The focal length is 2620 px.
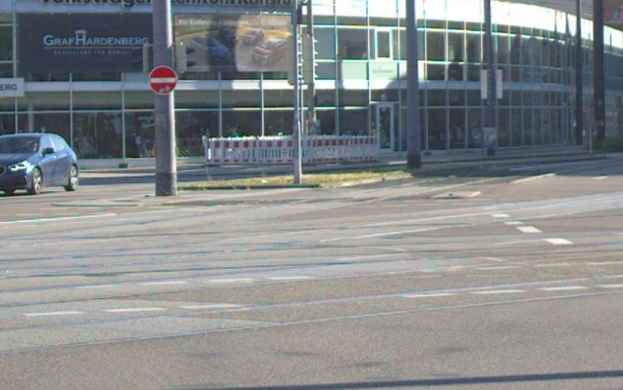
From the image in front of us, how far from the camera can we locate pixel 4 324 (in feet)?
66.1

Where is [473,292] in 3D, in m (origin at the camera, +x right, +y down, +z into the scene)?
(1.44, 0.86, 23.31)

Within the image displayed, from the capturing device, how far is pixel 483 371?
1683cm

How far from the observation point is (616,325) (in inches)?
790

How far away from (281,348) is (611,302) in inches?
195

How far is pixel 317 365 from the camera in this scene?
17035mm

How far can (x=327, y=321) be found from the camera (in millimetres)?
20330

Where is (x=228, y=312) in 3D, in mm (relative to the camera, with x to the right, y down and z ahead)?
(-681, 955, 21526)

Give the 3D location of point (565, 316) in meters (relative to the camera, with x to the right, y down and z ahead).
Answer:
(1.99, 0.95, 20.59)

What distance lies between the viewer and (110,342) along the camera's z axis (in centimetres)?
1858

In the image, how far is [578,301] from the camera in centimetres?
2219

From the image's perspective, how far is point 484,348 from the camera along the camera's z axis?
18.3m

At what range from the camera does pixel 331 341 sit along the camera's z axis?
18.7 metres
